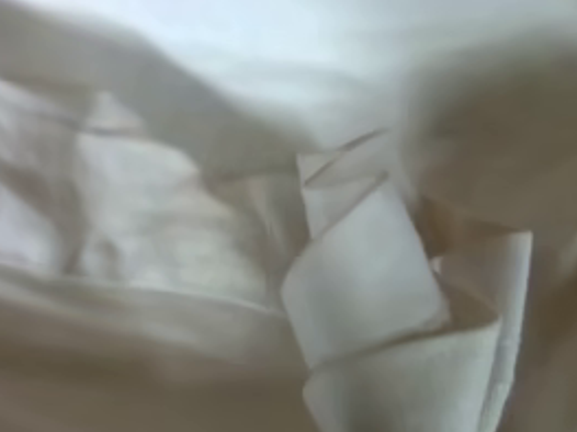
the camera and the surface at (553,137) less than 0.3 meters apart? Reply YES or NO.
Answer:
YES
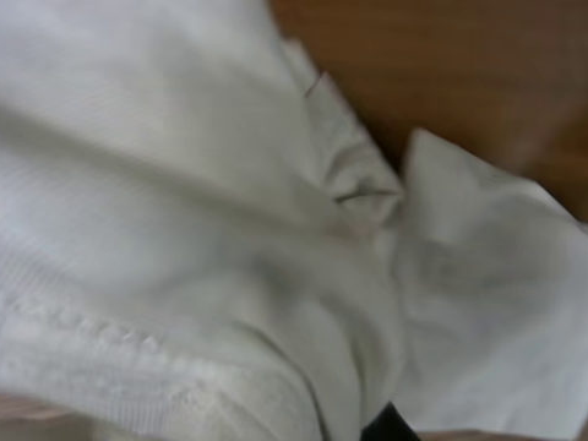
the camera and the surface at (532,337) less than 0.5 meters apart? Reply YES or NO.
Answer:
YES
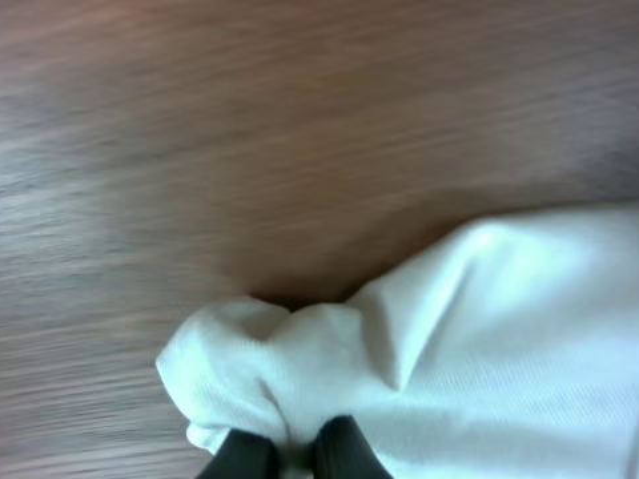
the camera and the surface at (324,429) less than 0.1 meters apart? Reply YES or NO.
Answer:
YES
